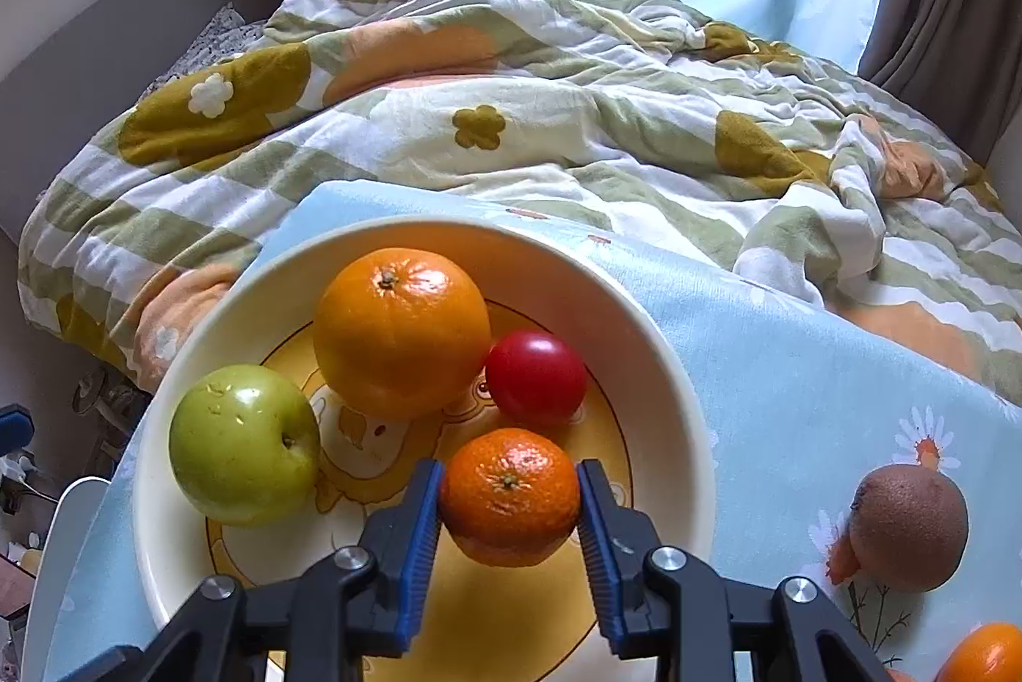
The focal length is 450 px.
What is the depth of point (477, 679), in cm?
11.6
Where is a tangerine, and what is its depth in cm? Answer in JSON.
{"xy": [506, 495], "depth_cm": 10.3}
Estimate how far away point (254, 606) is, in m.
0.07
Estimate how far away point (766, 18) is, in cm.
82.2
